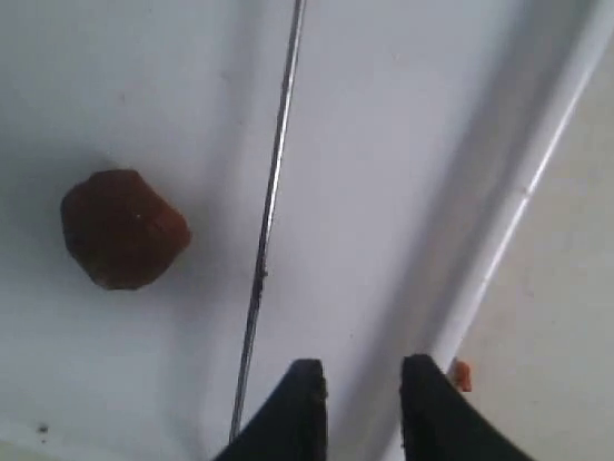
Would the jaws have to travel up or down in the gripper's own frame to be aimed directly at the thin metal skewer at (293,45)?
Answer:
Up
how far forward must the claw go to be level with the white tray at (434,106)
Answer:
0.040 m
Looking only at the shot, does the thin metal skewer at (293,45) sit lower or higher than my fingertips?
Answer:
Higher
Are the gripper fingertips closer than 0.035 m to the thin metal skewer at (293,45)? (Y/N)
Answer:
N
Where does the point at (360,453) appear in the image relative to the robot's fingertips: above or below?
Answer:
Below
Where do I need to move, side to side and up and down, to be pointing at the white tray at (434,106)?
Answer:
Right by 0.019 m; up by 0.058 m
